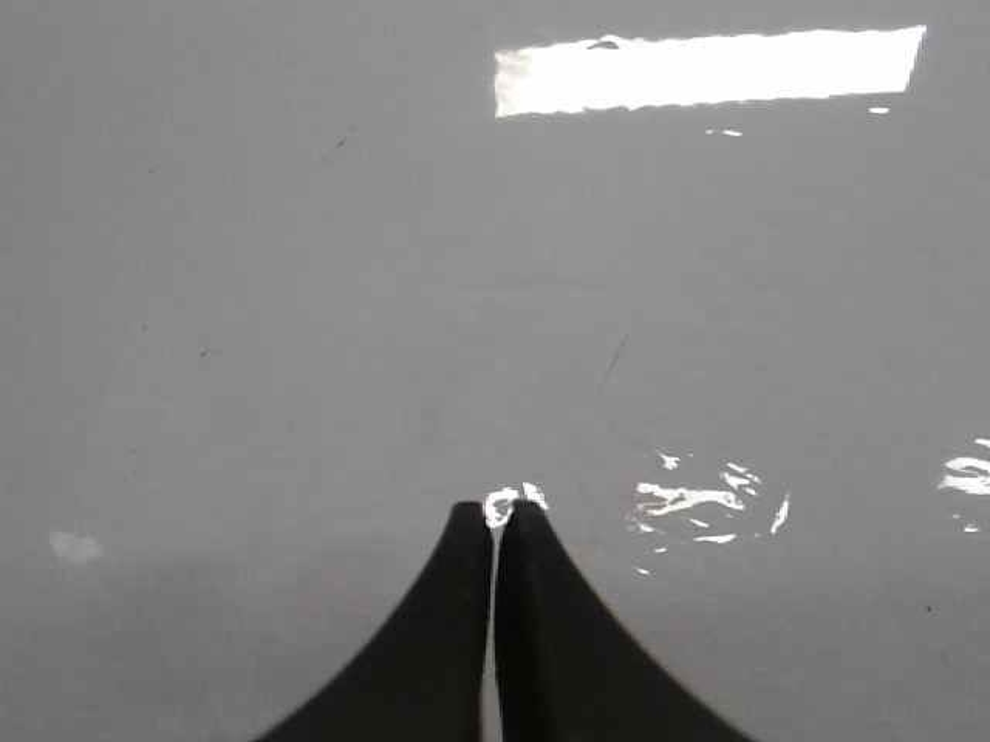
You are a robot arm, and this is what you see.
how far is the short faint dark scratch located at 616,354 in front of gripper along the direction its pointing about 10.9 centimeters
can u tell if the short faint dark scratch located at 616,354 is left or right of gripper right
